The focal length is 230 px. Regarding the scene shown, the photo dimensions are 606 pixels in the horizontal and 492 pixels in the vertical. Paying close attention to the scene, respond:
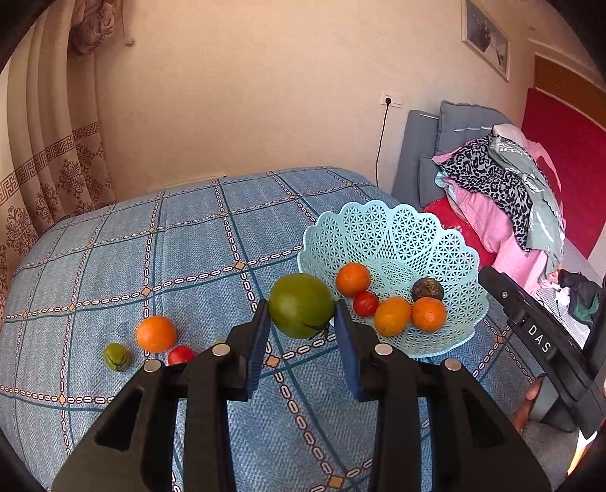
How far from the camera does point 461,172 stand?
44.02 inches

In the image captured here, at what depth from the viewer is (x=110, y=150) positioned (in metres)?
0.751

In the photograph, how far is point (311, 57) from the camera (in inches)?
33.64

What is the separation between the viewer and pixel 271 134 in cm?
105.8

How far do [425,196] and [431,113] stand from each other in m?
0.647

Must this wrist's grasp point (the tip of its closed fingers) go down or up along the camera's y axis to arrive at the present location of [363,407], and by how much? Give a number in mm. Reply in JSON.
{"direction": "down", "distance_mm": 107}

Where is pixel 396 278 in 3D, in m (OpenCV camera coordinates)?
(0.122, 0.038, 0.276)

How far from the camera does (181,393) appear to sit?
0.063 metres

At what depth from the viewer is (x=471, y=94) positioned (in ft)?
4.066

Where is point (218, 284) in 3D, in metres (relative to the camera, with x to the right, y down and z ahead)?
(-0.097, 0.043, 0.266)

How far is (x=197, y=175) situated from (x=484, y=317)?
119.3 cm

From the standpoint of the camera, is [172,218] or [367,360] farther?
[172,218]

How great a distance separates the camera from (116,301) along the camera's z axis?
22.3 centimetres

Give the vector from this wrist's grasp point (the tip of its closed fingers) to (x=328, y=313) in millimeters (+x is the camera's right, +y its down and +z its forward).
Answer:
(15, -2, -15)

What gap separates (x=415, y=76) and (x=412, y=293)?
1550 mm

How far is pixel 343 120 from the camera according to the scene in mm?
1137

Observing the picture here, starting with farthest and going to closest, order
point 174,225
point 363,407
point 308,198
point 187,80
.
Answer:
point 187,80
point 308,198
point 174,225
point 363,407

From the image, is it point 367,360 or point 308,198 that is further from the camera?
point 308,198

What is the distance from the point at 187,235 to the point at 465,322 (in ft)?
1.249

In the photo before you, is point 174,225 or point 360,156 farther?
point 360,156

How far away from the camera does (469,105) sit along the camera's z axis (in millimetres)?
1085

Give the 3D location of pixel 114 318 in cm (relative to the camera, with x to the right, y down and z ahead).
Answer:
(-22.2, 8.4, 20.4)

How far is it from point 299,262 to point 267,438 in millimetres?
166

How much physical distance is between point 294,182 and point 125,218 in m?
0.352

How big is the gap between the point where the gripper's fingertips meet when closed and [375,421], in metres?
0.137

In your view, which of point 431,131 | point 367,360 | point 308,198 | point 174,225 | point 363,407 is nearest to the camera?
point 367,360

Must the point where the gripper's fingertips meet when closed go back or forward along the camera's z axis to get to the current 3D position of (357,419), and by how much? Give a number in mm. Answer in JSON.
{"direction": "forward", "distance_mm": 29}
